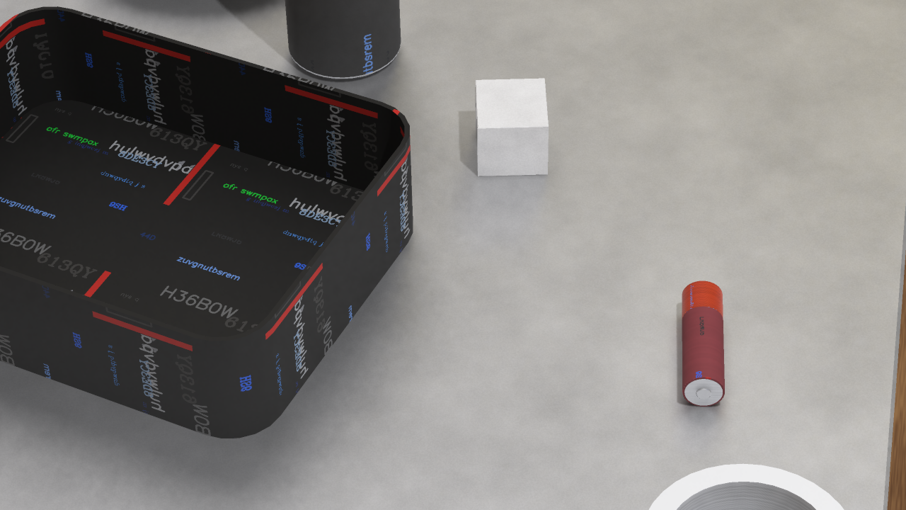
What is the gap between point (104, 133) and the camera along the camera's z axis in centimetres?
136.6

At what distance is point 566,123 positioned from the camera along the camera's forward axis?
1.372m

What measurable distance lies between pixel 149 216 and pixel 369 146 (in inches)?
4.97

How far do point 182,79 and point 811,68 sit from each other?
364mm

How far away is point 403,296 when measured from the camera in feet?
4.164

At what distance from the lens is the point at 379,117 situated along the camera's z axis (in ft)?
4.217

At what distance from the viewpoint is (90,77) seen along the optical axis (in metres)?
1.371

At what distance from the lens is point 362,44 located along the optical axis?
4.541ft

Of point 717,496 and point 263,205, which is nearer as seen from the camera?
point 717,496

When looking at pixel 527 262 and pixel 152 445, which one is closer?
pixel 152 445

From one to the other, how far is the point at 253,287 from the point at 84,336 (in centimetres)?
11.3

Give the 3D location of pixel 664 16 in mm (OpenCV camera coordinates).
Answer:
(126, -142, 1444)

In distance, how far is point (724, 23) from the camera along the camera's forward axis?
1.438 metres

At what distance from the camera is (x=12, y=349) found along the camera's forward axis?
1.227 m

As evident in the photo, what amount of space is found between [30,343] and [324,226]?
17.9cm

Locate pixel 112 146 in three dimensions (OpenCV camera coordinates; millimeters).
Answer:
(-191, -61, 1358)

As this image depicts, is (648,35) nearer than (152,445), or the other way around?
(152,445)
